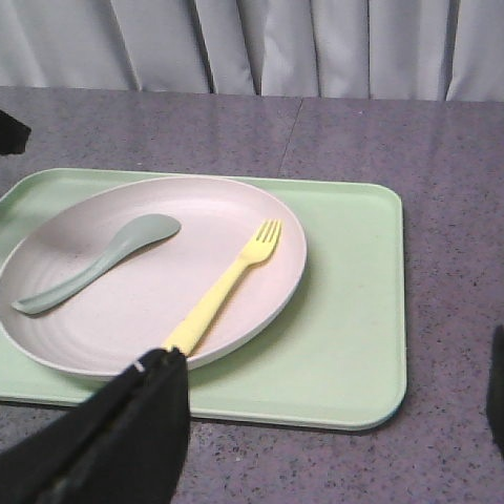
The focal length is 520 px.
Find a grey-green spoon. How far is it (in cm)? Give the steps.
Pixel: (151, 228)
Edge pixels: (17, 309), (169, 217)
Apparent size = √((169 − 17)² + (309 − 217)²) = 178 px
Physical size ≈ 14.0 cm
Depth = focal length × physical size ÷ apparent size = 520 × 14.0 ÷ 178 = 40.9 cm
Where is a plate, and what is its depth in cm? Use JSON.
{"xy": [123, 315], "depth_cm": 38.4}
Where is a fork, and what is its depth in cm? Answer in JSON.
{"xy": [260, 246], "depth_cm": 43.5}
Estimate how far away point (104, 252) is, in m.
0.43
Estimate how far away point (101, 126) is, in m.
0.65
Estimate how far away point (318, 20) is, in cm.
66.9
